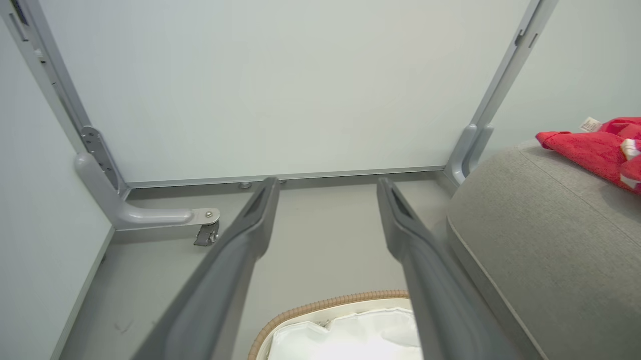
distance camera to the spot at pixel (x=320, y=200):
73.3 cm.
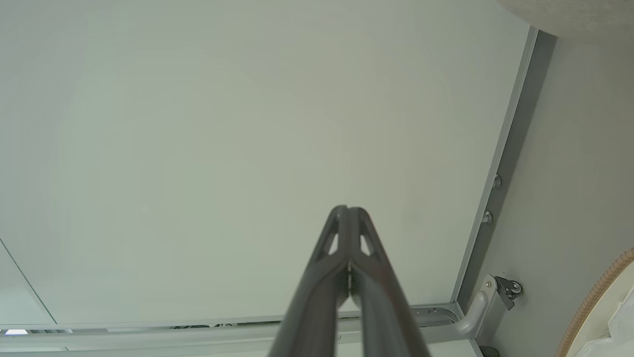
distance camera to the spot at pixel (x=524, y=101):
66.4 cm.
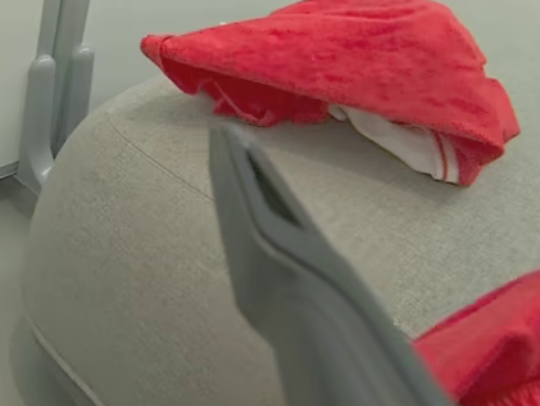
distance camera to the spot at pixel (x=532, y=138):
58.9 cm.
